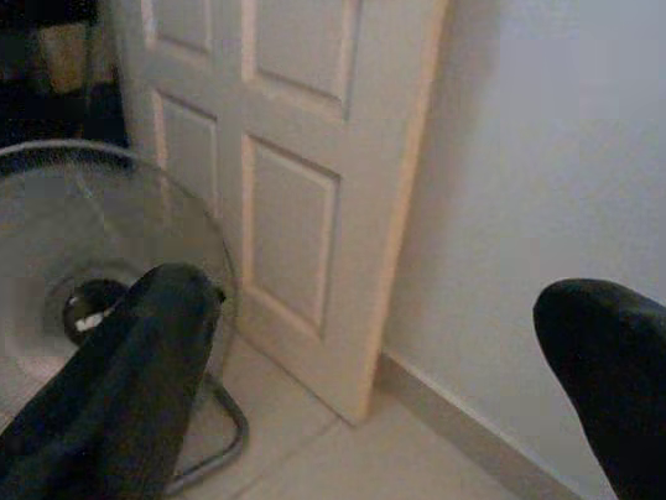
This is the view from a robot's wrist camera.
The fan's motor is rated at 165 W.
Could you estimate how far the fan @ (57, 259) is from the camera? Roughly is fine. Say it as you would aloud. Sixty-one centimetres.
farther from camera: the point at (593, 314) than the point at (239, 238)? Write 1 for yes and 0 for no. 0
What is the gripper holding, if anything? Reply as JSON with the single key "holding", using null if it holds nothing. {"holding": null}
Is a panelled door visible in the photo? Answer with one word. Yes
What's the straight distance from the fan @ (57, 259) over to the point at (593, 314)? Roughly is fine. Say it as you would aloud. Sixty-four centimetres.
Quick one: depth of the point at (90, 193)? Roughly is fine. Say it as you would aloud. Sixty-five centimetres.
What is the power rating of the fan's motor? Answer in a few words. 165 W
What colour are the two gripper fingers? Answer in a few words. Black
